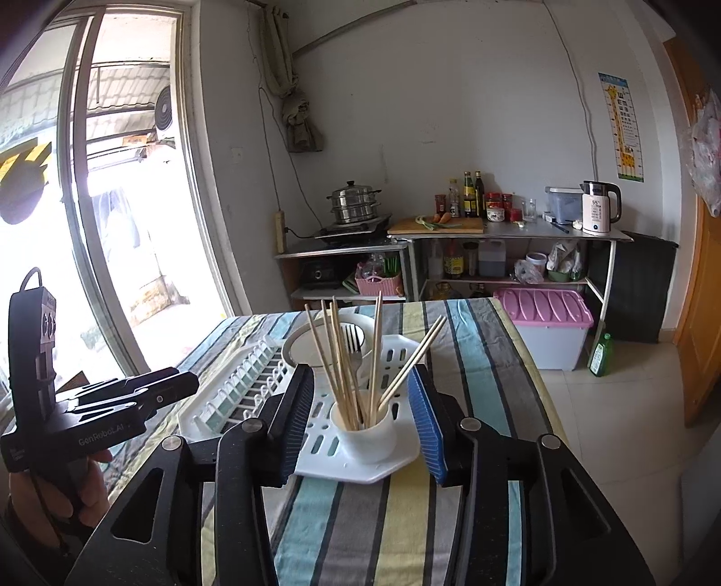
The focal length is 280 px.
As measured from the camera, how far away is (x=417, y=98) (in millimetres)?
1270

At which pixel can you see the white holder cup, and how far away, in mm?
(363, 435), 259 mm

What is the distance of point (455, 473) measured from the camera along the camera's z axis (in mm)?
64

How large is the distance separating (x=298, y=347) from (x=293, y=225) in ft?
4.343

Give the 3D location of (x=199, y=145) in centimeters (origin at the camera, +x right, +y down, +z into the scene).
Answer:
(-76.7, -75.8, 101.8)

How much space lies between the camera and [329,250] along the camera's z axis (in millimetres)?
1333

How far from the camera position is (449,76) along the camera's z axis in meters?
1.138

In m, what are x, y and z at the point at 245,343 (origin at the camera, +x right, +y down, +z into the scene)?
(-0.266, 0.096, 0.611)

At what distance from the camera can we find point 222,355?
57.6cm

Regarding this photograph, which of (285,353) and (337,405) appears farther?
(285,353)

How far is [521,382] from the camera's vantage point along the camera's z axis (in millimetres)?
350

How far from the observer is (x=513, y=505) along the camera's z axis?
195 mm

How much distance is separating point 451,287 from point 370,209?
2.188 feet

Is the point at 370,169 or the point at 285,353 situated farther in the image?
the point at 370,169

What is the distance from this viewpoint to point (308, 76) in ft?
4.456

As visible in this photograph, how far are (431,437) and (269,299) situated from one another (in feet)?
4.914

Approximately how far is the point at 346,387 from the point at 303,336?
6.40 inches

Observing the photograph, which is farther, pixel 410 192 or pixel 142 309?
pixel 142 309
